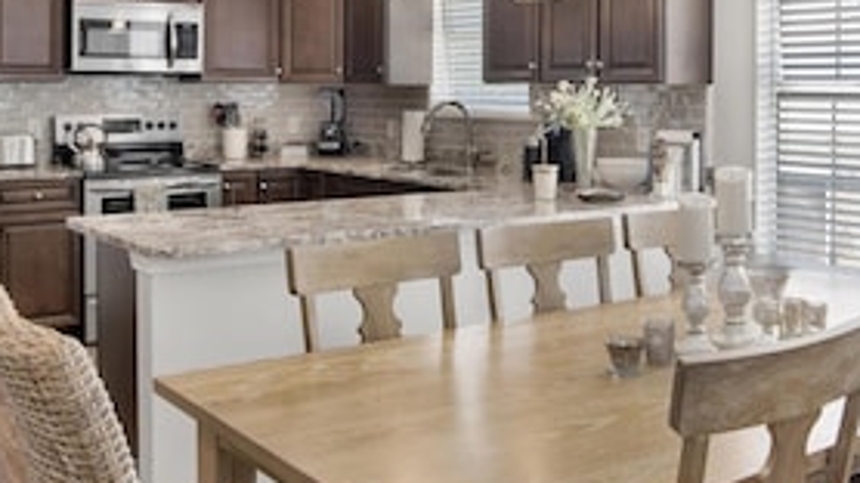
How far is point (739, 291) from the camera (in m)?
2.449
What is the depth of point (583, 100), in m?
4.691
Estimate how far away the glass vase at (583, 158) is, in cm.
476.2
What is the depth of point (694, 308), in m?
2.402
